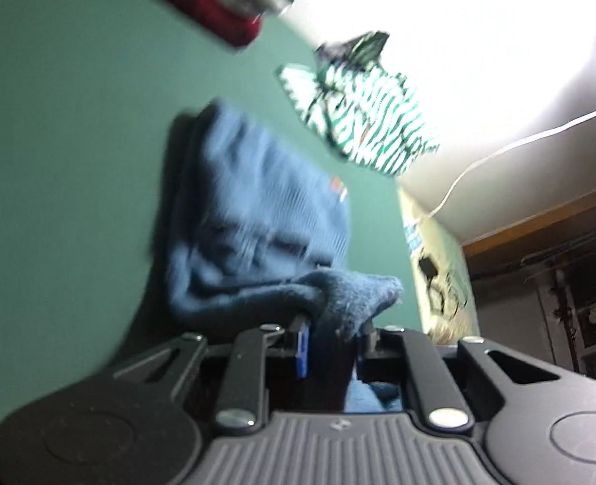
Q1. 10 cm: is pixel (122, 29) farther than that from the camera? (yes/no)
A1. yes

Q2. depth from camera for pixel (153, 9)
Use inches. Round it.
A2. In this image, the depth of pixel (153, 9) is roughly 13 in.

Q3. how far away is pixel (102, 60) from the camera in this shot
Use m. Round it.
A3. The z-distance from the camera to pixel (102, 60) is 0.27 m.

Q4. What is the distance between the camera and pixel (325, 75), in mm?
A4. From the viewpoint of this photo, pixel (325, 75) is 593 mm away.

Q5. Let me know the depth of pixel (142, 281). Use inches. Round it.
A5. The distance from the camera to pixel (142, 281) is 10 in.

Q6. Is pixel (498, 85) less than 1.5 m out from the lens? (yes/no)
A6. yes

